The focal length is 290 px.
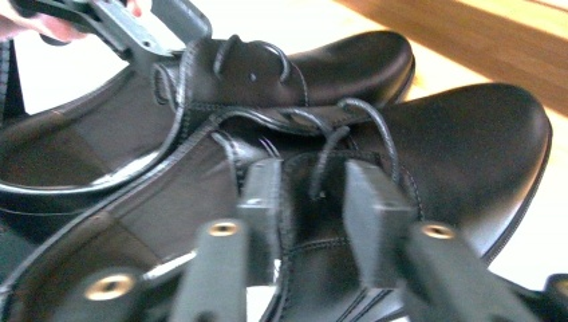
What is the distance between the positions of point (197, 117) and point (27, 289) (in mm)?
81

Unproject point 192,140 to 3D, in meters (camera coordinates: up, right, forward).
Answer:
(0.009, -0.039, 0.125)

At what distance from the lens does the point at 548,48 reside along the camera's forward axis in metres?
0.253

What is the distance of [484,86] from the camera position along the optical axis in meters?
0.182

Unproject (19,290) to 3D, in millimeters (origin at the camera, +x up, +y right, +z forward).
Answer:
(-39, -81, 89)

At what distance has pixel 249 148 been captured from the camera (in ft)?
0.375

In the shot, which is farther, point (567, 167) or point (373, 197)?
point (567, 167)

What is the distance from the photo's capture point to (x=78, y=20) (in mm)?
138

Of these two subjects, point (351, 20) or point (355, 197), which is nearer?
point (355, 197)

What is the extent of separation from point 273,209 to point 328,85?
120 mm

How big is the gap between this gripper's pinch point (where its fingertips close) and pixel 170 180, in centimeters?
5.8

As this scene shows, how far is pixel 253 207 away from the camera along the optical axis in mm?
73

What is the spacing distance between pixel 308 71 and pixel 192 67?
72mm

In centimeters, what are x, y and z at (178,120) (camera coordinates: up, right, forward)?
(1.8, -4.4, 12.2)

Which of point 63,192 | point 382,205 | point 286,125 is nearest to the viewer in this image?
point 382,205

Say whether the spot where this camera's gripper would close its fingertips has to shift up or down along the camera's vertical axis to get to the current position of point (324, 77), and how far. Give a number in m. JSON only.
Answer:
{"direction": "up", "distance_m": 0.059}

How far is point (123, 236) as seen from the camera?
4.35 inches

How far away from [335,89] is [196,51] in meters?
0.087

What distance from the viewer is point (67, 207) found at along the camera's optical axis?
12.3 centimetres

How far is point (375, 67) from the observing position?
0.653ft

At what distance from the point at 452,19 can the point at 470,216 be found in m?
0.253

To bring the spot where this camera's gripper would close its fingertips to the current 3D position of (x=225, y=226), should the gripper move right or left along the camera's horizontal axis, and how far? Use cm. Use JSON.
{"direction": "left", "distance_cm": 2.3}

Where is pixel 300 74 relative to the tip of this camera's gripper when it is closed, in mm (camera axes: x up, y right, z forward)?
(57, 1, 50)

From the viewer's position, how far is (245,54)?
14.0 centimetres

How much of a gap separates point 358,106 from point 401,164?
0.031 metres

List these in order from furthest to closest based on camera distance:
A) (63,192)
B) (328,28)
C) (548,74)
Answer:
(328,28)
(548,74)
(63,192)
